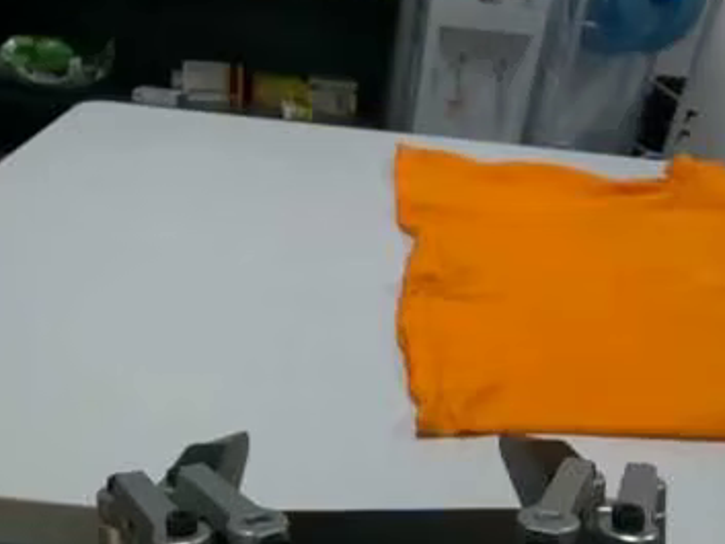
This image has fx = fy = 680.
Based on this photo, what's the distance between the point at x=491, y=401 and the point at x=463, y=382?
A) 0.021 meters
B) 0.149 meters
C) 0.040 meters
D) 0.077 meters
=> A
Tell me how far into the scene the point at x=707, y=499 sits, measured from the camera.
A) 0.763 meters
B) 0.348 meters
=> B
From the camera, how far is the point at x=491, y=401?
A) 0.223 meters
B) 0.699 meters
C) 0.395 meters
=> C
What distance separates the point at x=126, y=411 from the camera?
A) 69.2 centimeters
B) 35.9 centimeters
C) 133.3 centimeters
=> B
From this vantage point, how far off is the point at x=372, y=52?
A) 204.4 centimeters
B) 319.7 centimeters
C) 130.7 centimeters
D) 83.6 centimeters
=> A
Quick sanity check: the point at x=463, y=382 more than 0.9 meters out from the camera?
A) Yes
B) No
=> B
